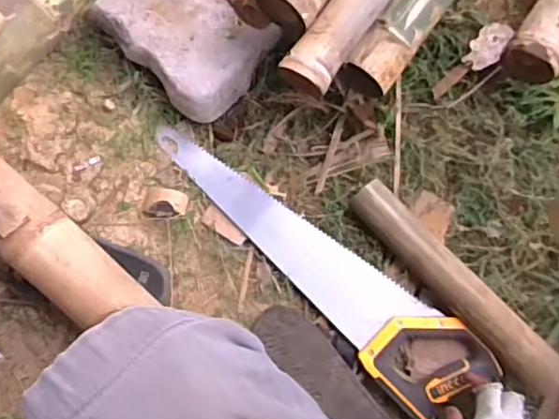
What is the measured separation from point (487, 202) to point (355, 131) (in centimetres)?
21.9

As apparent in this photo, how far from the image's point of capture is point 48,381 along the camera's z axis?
29.5 centimetres

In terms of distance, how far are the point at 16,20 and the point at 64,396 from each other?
19.89 inches

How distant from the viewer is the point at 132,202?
85.7 centimetres

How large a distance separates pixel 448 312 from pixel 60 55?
68.3 cm

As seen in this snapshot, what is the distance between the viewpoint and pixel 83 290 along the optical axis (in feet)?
2.350

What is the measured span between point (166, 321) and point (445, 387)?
0.581 metres

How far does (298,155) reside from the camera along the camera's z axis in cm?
91.0

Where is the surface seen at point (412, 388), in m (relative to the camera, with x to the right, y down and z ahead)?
(0.177, 0.239, 0.821)

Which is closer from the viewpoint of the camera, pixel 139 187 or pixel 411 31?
pixel 411 31

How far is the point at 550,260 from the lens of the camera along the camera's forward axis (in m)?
0.851

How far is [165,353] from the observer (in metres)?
0.304

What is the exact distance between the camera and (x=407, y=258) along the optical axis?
0.829 meters

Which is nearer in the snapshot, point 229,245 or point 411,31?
point 411,31

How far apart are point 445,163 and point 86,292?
0.540m

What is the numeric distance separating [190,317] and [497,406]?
1.791 ft

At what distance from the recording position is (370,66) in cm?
74.5

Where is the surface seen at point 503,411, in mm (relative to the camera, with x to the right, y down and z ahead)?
(268, 243, 745)

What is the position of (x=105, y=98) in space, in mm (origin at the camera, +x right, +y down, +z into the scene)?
(-268, -170, 887)

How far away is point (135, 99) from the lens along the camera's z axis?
35.15 inches

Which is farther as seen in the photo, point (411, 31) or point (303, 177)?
point (303, 177)
